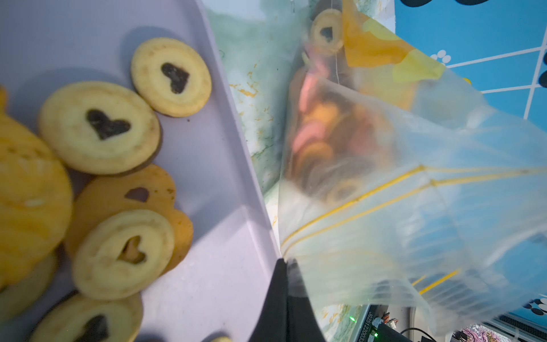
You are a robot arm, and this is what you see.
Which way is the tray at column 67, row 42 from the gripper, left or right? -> Left, that's it.
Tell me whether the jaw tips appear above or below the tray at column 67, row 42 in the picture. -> In the picture, the jaw tips are below the tray at column 67, row 42.
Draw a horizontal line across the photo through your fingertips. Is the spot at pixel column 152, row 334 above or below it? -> The spot at pixel column 152, row 334 appears below the fingertips in the photo.
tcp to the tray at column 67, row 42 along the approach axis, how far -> Approx. 13mm.
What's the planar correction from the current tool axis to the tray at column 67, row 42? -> You'd move 74mm to the left and 92mm up.
